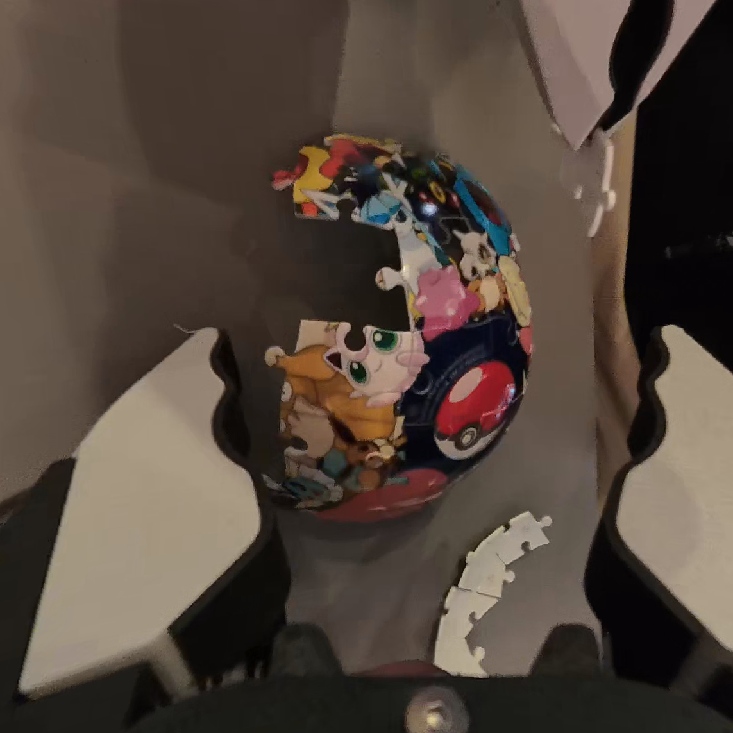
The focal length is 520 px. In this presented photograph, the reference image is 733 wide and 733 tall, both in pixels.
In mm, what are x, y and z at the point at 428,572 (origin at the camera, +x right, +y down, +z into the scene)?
(29, 90, 226)

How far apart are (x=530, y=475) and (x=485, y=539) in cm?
4.3

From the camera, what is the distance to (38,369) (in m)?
0.13

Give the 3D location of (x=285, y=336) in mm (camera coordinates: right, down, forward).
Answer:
(-24, -10, 166)

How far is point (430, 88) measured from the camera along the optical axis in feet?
0.60

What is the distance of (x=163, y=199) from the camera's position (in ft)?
0.46

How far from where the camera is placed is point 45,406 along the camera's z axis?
0.13 m

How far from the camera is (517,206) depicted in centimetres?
22.0

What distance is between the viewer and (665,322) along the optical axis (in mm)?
290

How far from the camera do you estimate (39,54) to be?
122mm

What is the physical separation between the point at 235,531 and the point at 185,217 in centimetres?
9.7

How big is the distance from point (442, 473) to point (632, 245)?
21.9 cm

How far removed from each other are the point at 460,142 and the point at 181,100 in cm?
10.2

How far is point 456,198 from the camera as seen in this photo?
0.15m

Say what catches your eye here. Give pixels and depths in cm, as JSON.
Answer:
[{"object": "partly built puzzle ball", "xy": [424, 317], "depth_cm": 13.5}, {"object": "grey table", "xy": [24, 145], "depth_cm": 12.3}]
